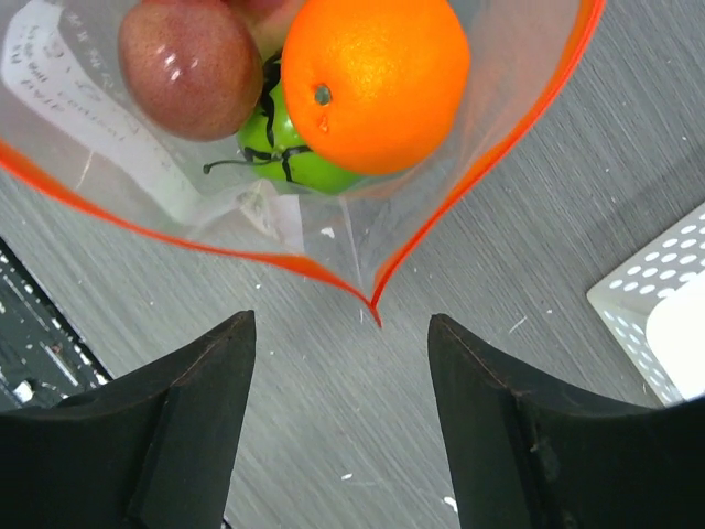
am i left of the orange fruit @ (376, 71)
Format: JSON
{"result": true}

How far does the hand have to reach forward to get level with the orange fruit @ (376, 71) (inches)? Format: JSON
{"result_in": 2.7}

